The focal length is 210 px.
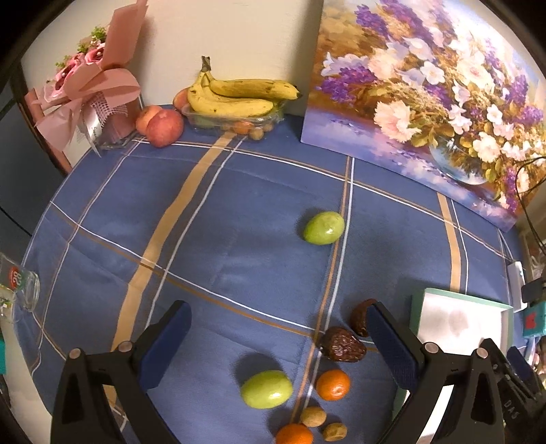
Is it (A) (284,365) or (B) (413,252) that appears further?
(B) (413,252)

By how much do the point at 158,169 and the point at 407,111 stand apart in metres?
0.43

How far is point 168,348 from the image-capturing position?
75 mm

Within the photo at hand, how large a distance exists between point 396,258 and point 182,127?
16.98 inches

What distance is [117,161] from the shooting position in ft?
1.06

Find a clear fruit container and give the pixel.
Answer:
(218, 123)

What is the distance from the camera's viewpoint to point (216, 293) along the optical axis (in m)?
0.23

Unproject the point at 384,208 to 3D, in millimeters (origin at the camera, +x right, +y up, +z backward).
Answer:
(166, 48, -288)

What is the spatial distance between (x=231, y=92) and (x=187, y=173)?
0.17 meters

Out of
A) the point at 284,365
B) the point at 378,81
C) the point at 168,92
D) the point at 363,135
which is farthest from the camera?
the point at 168,92

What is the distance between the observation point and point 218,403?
169 mm

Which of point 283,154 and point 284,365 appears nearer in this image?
point 284,365

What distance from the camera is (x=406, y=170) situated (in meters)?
0.32

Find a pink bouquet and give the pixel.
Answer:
(89, 89)

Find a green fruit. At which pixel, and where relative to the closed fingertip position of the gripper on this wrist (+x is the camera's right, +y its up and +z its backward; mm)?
(267,389), offset (-8, -101, -25)

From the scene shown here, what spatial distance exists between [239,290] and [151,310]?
0.11m

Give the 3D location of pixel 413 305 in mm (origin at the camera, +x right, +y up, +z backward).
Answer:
(177, -85, -219)

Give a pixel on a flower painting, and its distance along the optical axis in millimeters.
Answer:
[427, 92], 201 millimeters

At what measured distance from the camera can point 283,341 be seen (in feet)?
0.68

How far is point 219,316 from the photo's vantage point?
0.703ft

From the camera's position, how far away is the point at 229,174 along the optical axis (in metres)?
0.30
